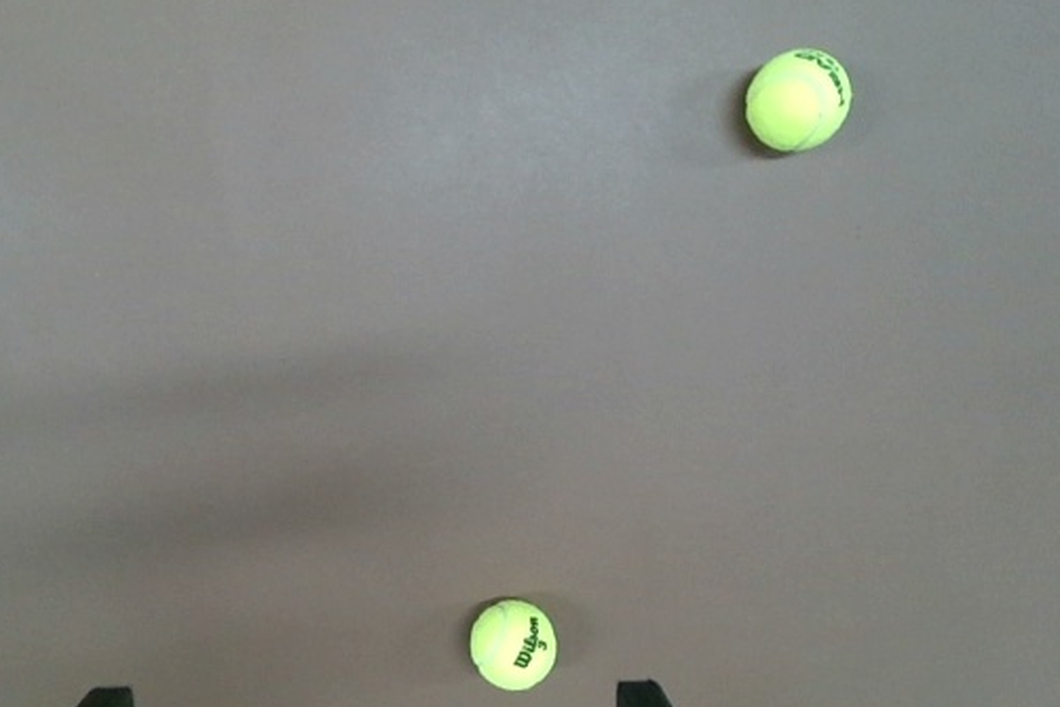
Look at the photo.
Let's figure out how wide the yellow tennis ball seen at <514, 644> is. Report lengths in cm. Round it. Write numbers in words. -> seven centimetres
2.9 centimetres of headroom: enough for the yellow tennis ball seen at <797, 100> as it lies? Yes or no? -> no
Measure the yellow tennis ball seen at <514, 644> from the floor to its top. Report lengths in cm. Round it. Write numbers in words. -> six centimetres
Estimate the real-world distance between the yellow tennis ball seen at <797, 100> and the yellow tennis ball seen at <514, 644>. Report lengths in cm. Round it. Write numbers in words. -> forty-four centimetres
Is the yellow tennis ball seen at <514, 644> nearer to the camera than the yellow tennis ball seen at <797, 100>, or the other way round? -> the yellow tennis ball seen at <797, 100>
